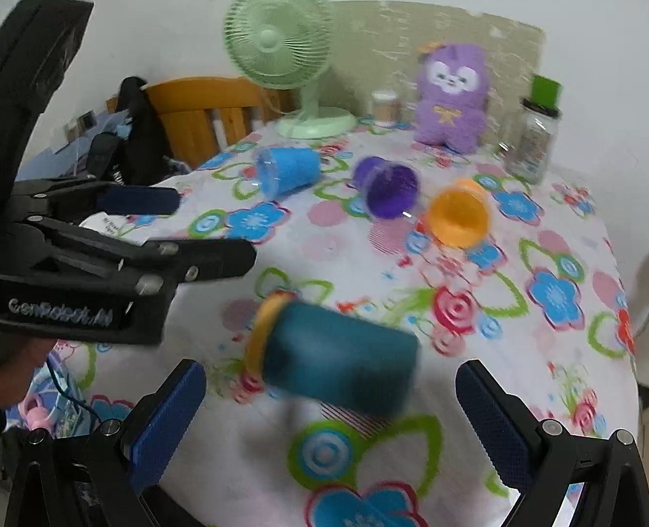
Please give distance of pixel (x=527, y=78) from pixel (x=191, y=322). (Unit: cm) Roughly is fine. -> 69 centimetres
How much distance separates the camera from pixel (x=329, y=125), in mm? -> 569 millimetres
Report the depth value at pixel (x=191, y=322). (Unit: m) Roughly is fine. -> 0.27 metres
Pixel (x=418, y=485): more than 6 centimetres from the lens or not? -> Yep
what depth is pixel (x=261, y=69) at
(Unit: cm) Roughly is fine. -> 46 centimetres
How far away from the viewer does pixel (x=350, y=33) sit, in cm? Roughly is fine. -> 52 centimetres
